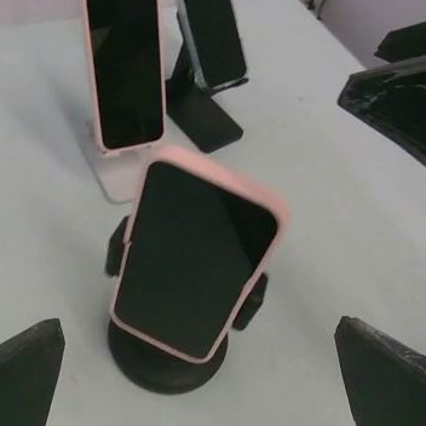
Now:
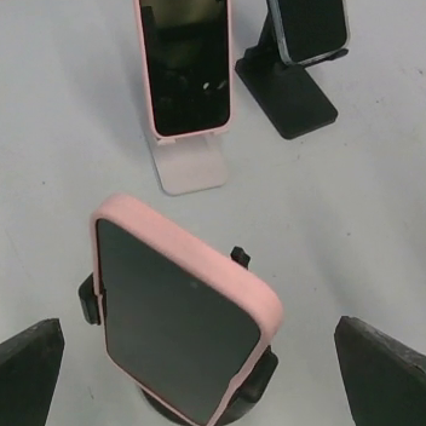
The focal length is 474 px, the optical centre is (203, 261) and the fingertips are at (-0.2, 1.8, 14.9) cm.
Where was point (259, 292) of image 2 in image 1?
[276, 197]
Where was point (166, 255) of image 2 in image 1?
[210, 180]
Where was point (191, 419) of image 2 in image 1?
[189, 354]
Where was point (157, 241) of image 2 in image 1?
[200, 171]
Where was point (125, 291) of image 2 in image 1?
[150, 233]
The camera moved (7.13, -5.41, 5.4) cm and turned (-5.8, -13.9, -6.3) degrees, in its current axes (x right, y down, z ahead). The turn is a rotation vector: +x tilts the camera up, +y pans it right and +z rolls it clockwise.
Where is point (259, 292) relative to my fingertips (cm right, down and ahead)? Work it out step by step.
Same point in image 1: (276, 197)
Lens distortion: small
Without the rotation = (276, 197) rotated by (5.8, 13.9, 6.3) degrees = (414, 157)
Parallax in x = 414 - 259 = 155 px
Pixels from centre = 414 - 203 = 211 px
Depth = (focal length * move right - pixels from centre * move ahead) / parallax = (474 * 7.13 - 211 * 5.4) / 155 = (3379.62 - 1139.4) / 155 = 2240.22 / 155 = 14.5 cm
Right of the camera = (x - centre x) * depth / focal length = (259 - 203) * 14.5 / 474 = 1.7 cm
Down from the camera = (y - centre y) * depth / focal length = (292 - 261) * 14.5 / 474 = 0.9 cm
From the fingertips = (right, down, depth) - fingertips = (1.7, 0.9, 14.5) - (-0.2, 1.8, 14.9) = (1.9, -0.9, -0.4) cm
If I closed now, would that point be between the fingertips? yes
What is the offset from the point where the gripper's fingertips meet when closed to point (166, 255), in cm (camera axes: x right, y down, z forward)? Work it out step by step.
Same point in image 1: (210, 180)
Lens distortion: small
Without the rotation = (210, 180) rotated by (5.8, 13.9, 6.3) degrees = (342, 133)
Parallax in x = 342 - 166 = 176 px
Pixels from centre = 342 - 203 = 139 px
Depth = (focal length * move right - pixels from centre * move ahead) / parallax = (474 * 7.13 - 139 * 5.4) / 176 = (3379.62 - 750.6) / 176 = 2629.02 / 176 = 14.9 cm
Right of the camera = (x - centre x) * depth / focal length = (166 - 203) * 14.9 / 474 = -1.2 cm
Down from the camera = (y - centre y) * depth / focal length = (255 - 261) * 14.9 / 474 = -0.2 cm
From the fingertips = (right, down, depth) - fingertips = (-1.2, -0.2, 14.9) - (-0.2, 1.8, 14.9) = (-1.0, -2.0, 0.0) cm
If I closed now, would that point be between the fingertips? maybe
